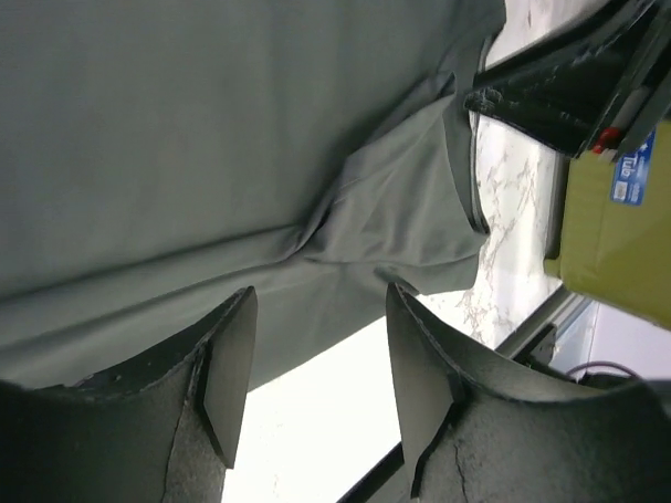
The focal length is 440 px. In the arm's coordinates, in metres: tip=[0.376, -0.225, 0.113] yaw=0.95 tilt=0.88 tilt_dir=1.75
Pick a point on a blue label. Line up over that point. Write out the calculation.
Blue label: pixel (632, 166)
Going straight down, the gripper lands at: (196, 234)
Gap right in the picture ≈ 0.412 m
Gap up in the picture ≈ 0.006 m
Picture right, in the arm's axes = (cos(yaw), sin(yaw)) = (cos(0.95), sin(0.95)) = (0.582, 0.813)
Picture up, in the arm's axes = (-sin(yaw), cos(yaw)) = (-0.813, 0.582)
Move = gap right · picture right + gap up · picture up = 0.412 · (0.582, 0.813) + 0.006 · (-0.813, 0.582) = (0.235, 0.338) m
Goal = tip + move = (0.376, -0.225) + (0.235, 0.338) = (0.611, 0.113) m
Length of the move = √(0.235² + 0.338²) = 0.412 m
Lined up before moving (within 0.02 m)? 0.412 ≥ 0.02, so no
